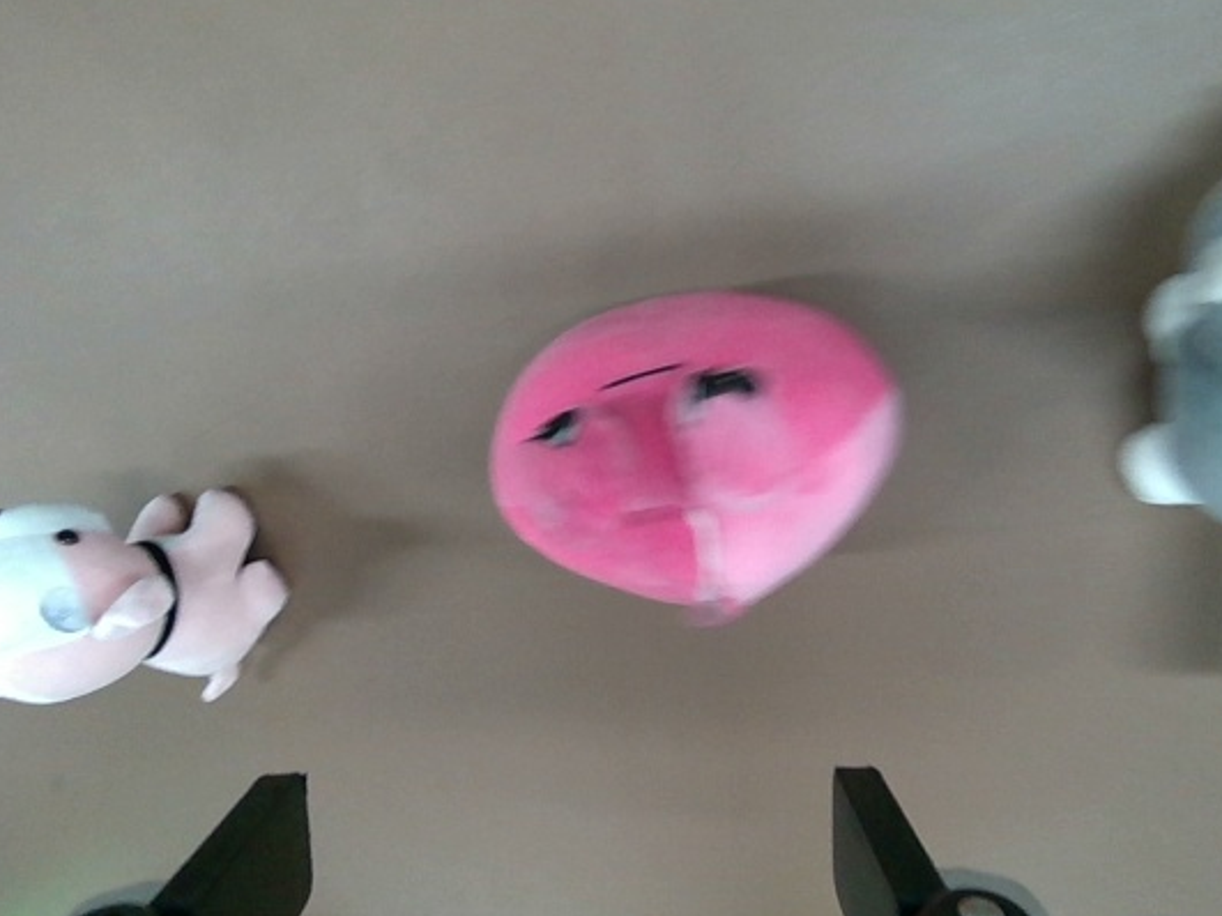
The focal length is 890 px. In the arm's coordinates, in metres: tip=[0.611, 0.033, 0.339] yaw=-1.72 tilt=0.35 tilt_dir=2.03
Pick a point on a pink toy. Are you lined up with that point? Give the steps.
Pink toy: pixel (696, 440)
Where the gripper would land: (734, 486)
Gap right in the picture ≈ -0.014 m
Gap up in the picture ≈ 0.017 m
Picture right, in the arm's axes = (cos(yaw), sin(yaw)) = (cos(-1.72), sin(-1.72)) = (-0.149, -0.989)
Picture up, in the arm's axes = (-sin(yaw), cos(yaw)) = (0.989, -0.149)
Move = gap right × picture right + gap up × picture up = -0.014 × (-0.149, -0.989) + 0.017 × (0.989, -0.149) = (0.019, 0.011) m
Goal = tip + move = (0.611, 0.033) + (0.019, 0.011) = (0.630, 0.044) m
Length of the move = √(0.019² + 0.011²) = 0.022 m
Lined up (within 0.02 m)? 0.022 ≥ 0.02, so no
